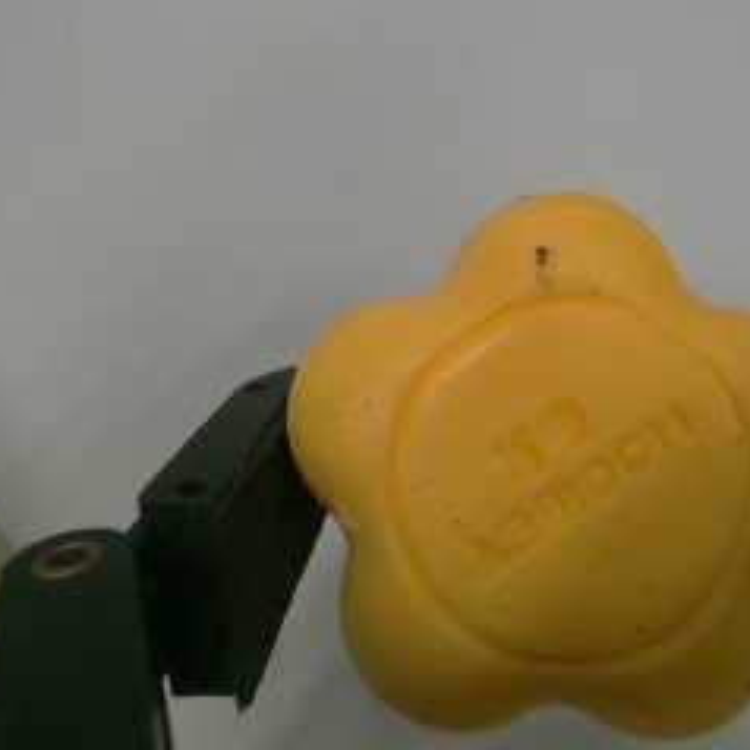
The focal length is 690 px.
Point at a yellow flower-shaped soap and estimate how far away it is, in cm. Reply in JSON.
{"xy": [562, 426], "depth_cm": 6.6}
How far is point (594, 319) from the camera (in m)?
0.066
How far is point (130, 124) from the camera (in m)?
0.170
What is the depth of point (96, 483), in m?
0.143
